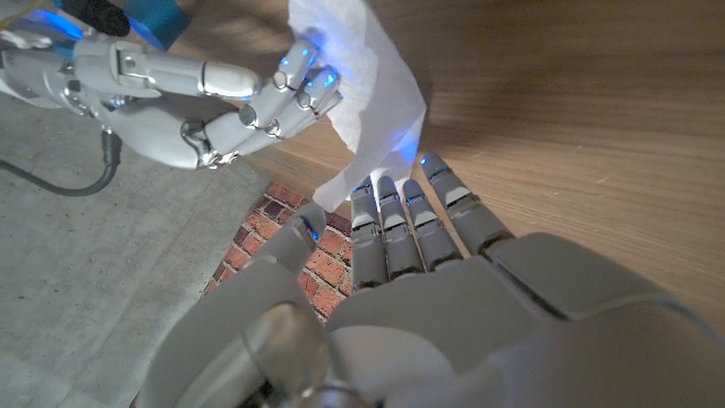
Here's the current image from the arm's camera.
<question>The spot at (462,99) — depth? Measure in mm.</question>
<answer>~144 millimeters</answer>
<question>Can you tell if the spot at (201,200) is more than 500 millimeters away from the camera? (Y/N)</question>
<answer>Y</answer>
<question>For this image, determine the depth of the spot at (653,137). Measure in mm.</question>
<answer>~109 millimeters</answer>
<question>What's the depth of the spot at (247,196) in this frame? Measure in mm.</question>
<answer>~955 millimeters</answer>
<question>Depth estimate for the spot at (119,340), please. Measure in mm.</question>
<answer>~796 millimeters</answer>
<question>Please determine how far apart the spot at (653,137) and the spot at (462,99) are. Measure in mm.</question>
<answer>~82 millimeters</answer>
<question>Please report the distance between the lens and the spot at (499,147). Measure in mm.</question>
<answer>~163 millimeters</answer>
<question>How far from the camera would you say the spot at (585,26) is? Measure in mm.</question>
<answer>~90 millimeters</answer>
